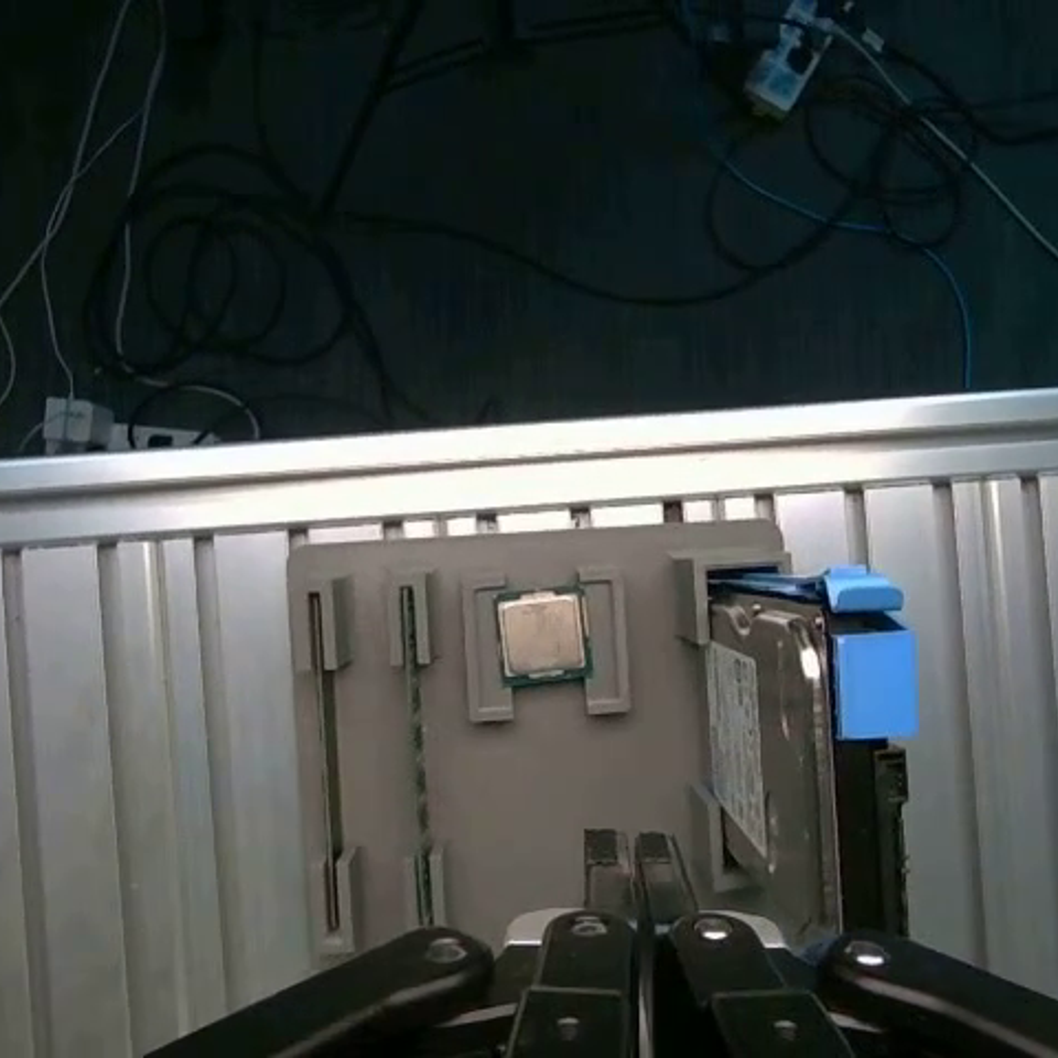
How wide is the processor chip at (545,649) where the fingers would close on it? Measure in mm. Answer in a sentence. The true width of the processor chip at (545,649) is 34 mm.
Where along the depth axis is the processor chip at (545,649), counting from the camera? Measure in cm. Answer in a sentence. In this image, the depth of the processor chip at (545,649) is roughly 35.1 cm.
